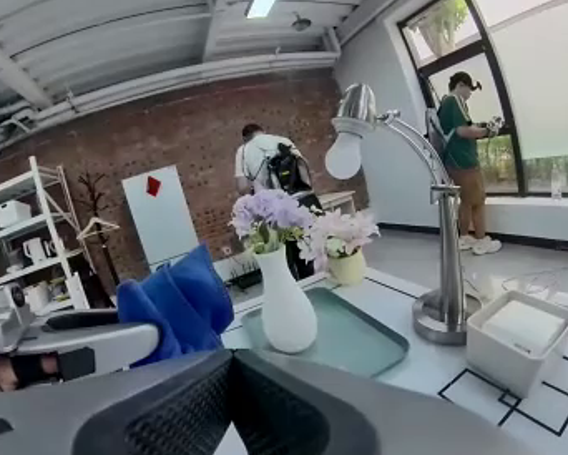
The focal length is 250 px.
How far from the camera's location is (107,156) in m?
2.393

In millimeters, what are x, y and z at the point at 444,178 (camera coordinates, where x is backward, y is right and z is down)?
(-368, 253, -76)

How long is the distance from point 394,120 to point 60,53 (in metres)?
2.920

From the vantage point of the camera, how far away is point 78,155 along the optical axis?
2253 mm

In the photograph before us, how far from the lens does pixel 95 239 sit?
233.3cm

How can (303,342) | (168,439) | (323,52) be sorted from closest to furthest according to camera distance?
(168,439), (303,342), (323,52)

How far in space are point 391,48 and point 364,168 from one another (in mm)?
1703

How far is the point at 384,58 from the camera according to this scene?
275.7 centimetres

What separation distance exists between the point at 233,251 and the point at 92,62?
8.947 ft

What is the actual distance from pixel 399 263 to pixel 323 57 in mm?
2752

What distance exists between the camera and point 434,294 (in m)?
0.479

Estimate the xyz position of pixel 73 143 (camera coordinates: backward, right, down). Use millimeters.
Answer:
(-2218, -2408, -1015)

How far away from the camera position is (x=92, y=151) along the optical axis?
7.604 ft

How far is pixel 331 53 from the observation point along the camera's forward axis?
3039 millimetres

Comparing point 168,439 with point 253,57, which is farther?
point 253,57

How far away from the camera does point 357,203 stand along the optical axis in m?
3.807

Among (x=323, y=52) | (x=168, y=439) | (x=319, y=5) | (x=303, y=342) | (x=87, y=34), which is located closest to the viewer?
(x=168, y=439)

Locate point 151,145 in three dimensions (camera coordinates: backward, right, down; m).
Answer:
(-2.595, -1.522, -0.985)

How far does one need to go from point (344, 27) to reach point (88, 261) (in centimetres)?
435.7

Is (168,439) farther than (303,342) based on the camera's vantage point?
No

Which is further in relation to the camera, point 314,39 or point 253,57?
point 314,39

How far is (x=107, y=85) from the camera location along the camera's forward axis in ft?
7.579

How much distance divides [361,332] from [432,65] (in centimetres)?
332.6
